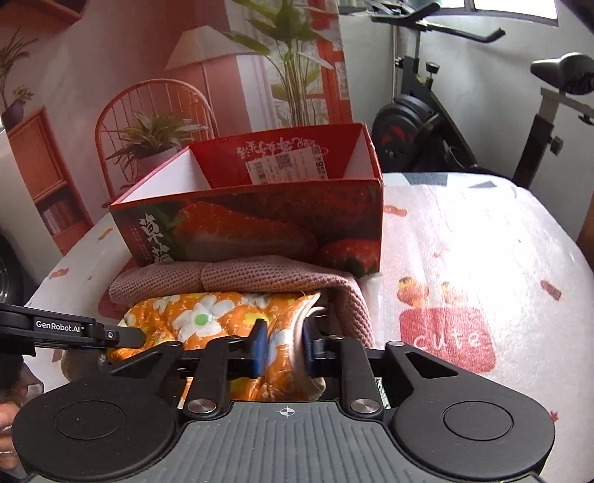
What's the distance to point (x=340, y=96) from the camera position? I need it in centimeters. Approximately 87.9 cm.
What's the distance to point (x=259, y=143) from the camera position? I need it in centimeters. Approximately 43.1 cm.
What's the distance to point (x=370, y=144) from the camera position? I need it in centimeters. Approximately 28.8 cm.
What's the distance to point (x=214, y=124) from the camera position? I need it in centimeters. Approximately 82.4 cm.
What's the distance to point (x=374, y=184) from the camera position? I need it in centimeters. Approximately 21.0 cm.
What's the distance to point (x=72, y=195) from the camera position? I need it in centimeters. Approximately 75.6 cm.
